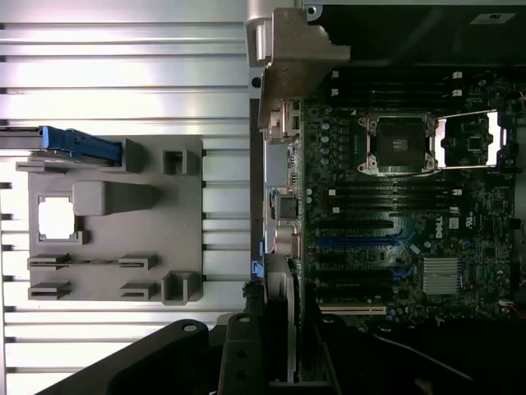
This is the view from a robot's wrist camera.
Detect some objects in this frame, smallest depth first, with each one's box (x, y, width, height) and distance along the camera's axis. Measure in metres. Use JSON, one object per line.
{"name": "silver metal bracket", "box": [258, 8, 92, 120], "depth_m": 0.104}
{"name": "blue computer component", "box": [41, 126, 81, 39], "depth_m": 0.281}
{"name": "black RAM slot", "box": [343, 82, 106, 16], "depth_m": 0.383}
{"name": "black RAM slot", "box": [329, 67, 129, 20], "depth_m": 0.383}
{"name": "black RAM slot", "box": [339, 88, 109, 14], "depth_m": 0.384}
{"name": "black RAM slot", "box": [333, 97, 118, 12], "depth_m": 0.385}
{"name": "black RAM slot", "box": [330, 195, 124, 9], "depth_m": 0.387}
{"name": "black RAM slot", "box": [336, 188, 115, 9], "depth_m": 0.387}
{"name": "silver heat sink", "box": [423, 258, 37, 37], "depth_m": 0.388}
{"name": "black RAM slot", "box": [334, 180, 120, 9], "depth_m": 0.388}
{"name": "green computer motherboard", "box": [291, 70, 232, 256], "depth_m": 0.389}
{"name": "black RAM slot", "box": [328, 199, 123, 11], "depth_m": 0.389}
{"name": "black RAM slot", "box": [345, 205, 105, 8], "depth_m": 0.389}

